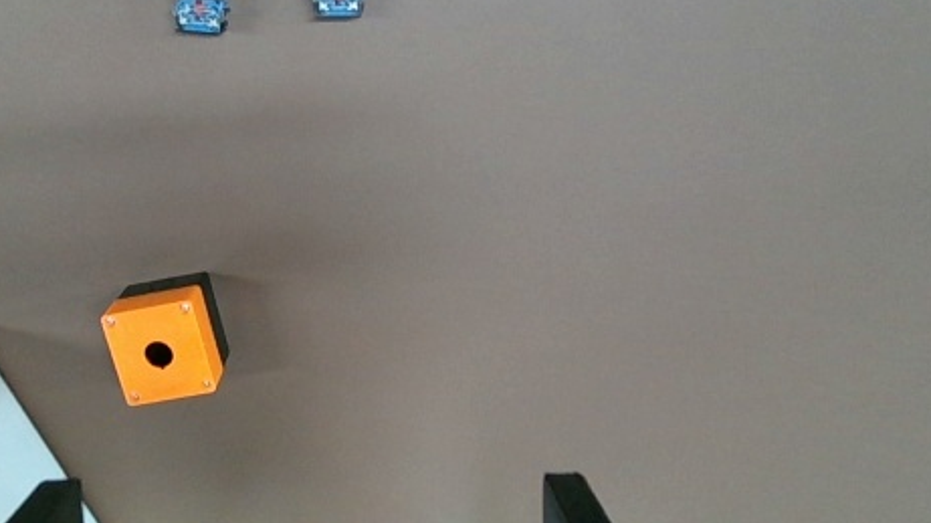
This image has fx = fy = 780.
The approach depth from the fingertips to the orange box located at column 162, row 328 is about 42 cm.
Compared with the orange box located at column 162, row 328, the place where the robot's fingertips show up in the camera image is lower.
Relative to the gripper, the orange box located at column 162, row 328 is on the left.
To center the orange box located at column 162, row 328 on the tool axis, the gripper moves 14 cm to the left and 8 cm down.
